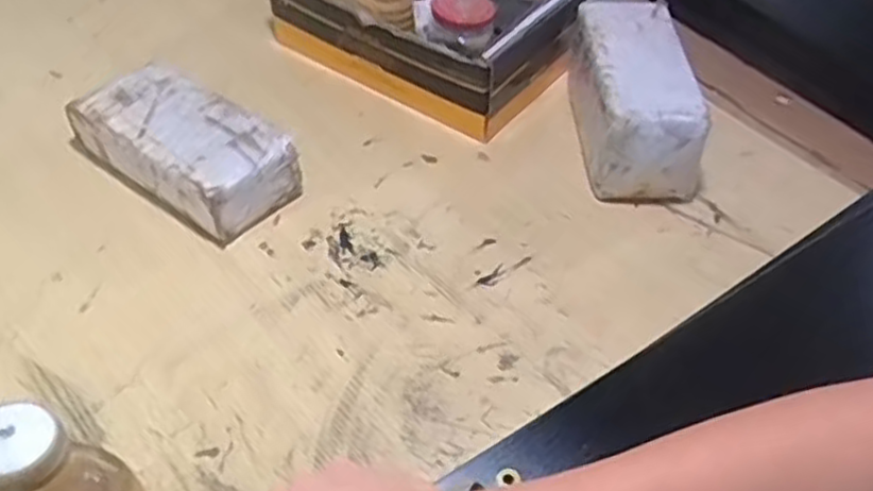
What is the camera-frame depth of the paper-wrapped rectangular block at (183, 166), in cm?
75.2
